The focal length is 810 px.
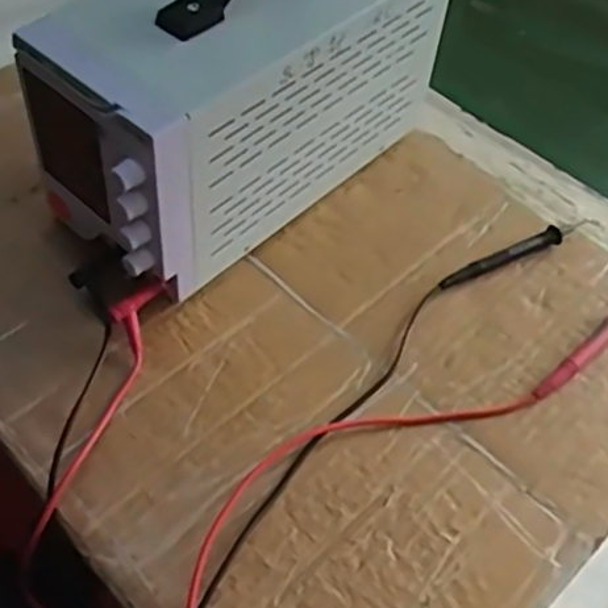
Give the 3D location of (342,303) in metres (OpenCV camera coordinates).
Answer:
(0.025, -0.001, 0.533)

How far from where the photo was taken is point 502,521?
44.9 cm

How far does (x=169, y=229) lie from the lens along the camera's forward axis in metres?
0.46

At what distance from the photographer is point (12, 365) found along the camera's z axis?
485mm

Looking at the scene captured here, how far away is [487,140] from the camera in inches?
25.70

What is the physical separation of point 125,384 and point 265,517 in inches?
4.49

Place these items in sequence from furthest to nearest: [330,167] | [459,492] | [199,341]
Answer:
[330,167]
[199,341]
[459,492]

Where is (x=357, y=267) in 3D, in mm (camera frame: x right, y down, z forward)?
(36, -25, 553)

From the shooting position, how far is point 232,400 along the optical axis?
0.48 metres

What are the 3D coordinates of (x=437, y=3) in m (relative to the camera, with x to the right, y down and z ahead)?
(0.089, -0.201, 0.540)

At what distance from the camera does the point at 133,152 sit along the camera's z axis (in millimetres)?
416

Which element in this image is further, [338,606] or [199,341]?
[199,341]

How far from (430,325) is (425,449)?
0.09 m

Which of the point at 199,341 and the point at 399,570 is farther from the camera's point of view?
the point at 199,341

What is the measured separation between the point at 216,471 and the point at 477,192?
0.958 feet

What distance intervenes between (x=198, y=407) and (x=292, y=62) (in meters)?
0.20

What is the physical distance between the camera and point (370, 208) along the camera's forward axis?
58.5cm

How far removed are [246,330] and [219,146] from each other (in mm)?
125

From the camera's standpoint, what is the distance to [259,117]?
460 millimetres

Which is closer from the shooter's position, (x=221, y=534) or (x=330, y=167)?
(x=221, y=534)

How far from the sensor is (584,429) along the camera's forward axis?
0.49m

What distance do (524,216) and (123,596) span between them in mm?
375

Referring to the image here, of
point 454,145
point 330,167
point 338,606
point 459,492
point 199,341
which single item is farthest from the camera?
point 454,145
